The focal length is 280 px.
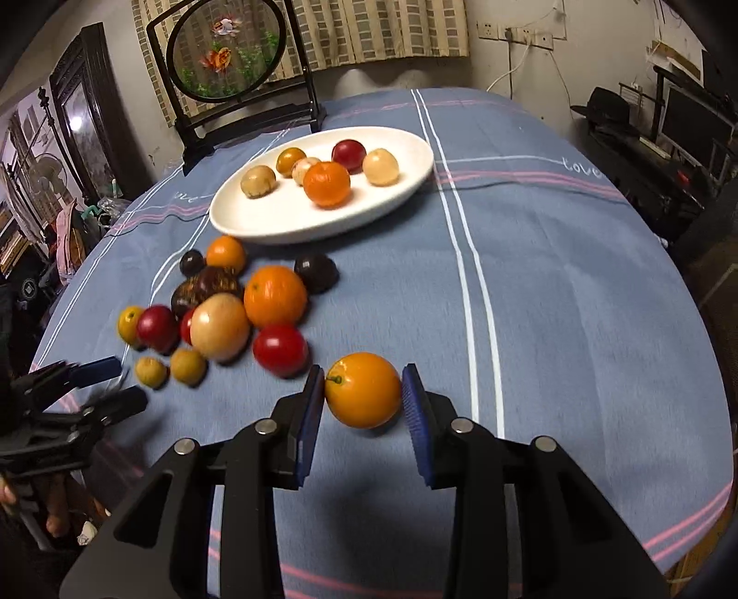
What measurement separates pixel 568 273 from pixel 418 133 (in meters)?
0.307

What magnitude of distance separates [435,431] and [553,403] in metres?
0.093

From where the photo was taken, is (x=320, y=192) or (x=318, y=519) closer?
(x=318, y=519)

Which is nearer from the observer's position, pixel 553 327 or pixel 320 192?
pixel 553 327

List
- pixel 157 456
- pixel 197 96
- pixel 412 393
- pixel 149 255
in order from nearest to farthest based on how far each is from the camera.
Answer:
1. pixel 412 393
2. pixel 157 456
3. pixel 149 255
4. pixel 197 96

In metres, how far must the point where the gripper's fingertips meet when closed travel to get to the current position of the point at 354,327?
0.053

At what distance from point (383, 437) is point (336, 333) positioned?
0.237 feet

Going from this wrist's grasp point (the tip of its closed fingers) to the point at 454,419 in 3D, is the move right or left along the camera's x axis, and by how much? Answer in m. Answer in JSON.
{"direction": "right", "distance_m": 0.026}

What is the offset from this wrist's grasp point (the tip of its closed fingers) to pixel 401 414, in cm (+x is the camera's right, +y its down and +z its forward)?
(1.8, 2.2, 0.8)

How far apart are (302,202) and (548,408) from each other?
28.4cm

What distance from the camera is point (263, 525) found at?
0.134ft

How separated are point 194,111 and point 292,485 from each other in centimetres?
150.9

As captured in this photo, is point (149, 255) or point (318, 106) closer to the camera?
point (149, 255)

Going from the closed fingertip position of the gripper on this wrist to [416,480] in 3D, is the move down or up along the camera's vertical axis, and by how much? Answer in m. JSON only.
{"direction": "down", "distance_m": 0.049}

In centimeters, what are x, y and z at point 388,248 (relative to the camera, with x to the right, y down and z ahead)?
(1.8, -4.1, 21.7)

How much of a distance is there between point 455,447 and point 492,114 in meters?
0.519

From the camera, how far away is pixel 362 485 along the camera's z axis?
0.116 m

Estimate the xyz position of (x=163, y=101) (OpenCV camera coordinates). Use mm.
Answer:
(-1015, -1000, 868)

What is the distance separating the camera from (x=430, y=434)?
0.074 meters

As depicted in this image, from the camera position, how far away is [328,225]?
0.207 m

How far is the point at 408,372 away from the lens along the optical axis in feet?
0.370

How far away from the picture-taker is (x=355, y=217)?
8.28 inches

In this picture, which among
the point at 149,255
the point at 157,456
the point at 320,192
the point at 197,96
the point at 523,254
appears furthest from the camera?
the point at 197,96

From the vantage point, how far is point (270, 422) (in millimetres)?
77

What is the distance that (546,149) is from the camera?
0.929 ft

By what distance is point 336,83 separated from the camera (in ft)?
3.041

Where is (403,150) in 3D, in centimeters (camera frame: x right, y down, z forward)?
(4.5, -18.0, 30.2)
